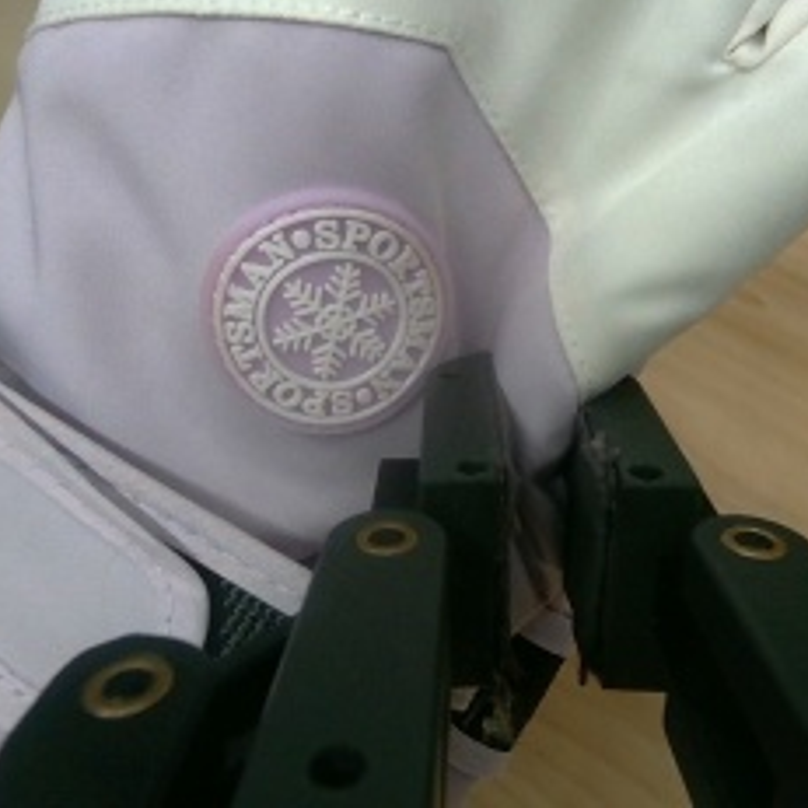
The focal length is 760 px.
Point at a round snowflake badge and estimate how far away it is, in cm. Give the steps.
Pixel: (330, 295)
Opposite edges: (215, 318), (442, 318)
Apparent span = 442 - 215 = 227 px
Real span ≈ 2.7 cm
Distance from the camera = focal length × real span / apparent span = 760 × 2.7 / 227 = 9.0 cm
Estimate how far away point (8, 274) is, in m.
0.092
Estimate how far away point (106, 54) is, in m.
0.079
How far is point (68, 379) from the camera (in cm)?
9.3
